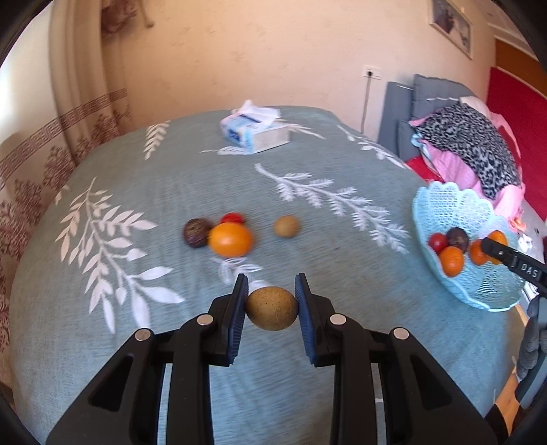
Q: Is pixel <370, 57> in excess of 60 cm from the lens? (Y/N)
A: Y.
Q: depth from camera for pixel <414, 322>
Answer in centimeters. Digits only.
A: 16.1
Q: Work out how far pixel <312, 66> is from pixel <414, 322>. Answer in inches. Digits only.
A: 52.7
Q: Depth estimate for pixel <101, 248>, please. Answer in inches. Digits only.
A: 8.8
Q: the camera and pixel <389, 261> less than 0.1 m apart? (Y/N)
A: N.
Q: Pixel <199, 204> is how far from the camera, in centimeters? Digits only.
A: 28.8
